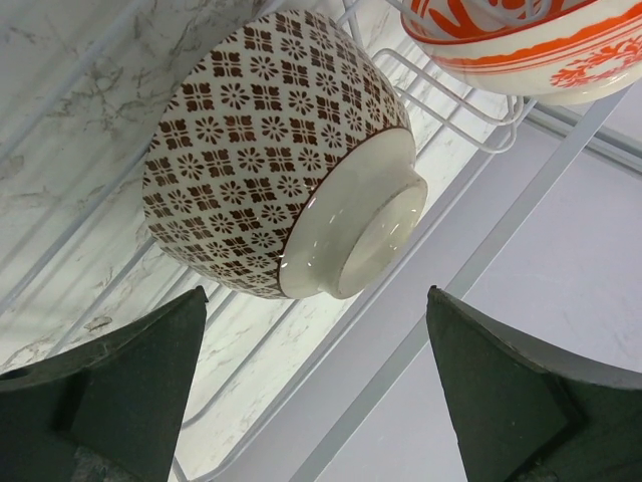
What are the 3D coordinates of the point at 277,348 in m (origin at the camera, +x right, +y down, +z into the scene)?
(-0.043, 0.110, 0.402)

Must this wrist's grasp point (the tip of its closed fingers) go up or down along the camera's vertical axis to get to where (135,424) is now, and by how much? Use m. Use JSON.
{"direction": "down", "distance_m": 0.023}

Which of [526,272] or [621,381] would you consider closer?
[621,381]

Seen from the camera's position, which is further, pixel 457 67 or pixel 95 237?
pixel 95 237

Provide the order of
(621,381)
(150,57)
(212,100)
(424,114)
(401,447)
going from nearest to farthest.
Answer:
1. (621,381)
2. (212,100)
3. (150,57)
4. (424,114)
5. (401,447)

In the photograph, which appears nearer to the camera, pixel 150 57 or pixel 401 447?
pixel 150 57

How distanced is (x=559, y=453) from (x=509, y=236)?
0.153 metres

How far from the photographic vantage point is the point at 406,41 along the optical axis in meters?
0.240

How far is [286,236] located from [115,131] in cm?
7.5

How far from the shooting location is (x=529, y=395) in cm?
7.6

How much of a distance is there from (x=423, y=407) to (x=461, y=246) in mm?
225

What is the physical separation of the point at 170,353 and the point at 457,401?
8.6 cm

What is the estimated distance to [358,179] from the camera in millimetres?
120

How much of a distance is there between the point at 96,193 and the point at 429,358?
48.2 centimetres

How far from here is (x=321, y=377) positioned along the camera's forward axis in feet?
1.851

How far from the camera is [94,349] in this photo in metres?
0.089

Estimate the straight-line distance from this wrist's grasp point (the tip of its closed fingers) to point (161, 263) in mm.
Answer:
90

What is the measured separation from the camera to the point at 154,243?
0.183 meters

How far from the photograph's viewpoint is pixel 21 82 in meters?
0.108

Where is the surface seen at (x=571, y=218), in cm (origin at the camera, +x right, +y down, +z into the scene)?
(34.0, -3.2, 52.4)

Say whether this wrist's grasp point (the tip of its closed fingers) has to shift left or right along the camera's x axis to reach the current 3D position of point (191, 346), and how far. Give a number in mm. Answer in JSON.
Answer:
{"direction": "left", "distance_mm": 41}

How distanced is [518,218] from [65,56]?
205 millimetres

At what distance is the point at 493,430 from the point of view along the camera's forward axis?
9.2cm

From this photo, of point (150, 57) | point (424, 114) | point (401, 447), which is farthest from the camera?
point (401, 447)

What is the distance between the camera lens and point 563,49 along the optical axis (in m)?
0.109

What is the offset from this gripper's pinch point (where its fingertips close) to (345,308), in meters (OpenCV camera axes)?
(0.036, 0.065, 0.356)

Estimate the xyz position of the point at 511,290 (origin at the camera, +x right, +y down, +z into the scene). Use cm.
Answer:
(25.7, 6.5, 52.3)
